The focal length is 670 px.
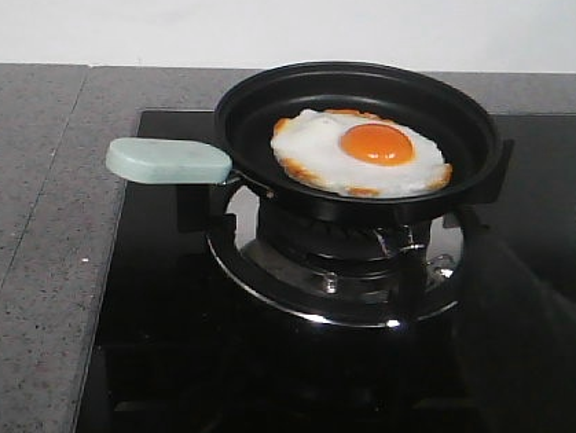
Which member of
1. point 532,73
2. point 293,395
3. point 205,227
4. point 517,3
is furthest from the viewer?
point 532,73

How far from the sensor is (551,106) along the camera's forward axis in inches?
25.20

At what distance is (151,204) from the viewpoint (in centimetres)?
46.7

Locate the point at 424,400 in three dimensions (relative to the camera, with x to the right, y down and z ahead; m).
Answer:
(0.066, 0.089, 0.348)

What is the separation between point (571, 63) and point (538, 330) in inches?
26.99

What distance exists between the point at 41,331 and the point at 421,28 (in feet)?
1.527

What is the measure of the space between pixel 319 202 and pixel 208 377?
10.5 centimetres

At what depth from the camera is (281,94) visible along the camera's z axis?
45.1 centimetres

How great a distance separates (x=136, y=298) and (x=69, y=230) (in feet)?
0.282

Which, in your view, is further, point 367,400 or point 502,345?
point 367,400

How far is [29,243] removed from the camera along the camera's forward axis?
427mm

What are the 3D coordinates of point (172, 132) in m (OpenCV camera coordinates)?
(-0.096, -0.069, 0.551)

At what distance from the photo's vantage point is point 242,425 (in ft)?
1.076

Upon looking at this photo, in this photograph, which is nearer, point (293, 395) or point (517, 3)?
point (293, 395)

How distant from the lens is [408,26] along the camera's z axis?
2.158 ft

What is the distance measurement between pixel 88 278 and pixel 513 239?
0.275 meters

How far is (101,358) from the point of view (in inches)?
13.92

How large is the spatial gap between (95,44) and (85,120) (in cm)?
11.8

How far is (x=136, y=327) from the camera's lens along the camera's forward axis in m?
0.372

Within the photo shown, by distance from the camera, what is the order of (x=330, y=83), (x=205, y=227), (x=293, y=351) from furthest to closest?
(x=330, y=83)
(x=205, y=227)
(x=293, y=351)

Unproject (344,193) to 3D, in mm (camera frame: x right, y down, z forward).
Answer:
(31, -13, 371)

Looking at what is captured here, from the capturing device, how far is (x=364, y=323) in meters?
0.379

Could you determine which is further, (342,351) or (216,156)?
(342,351)
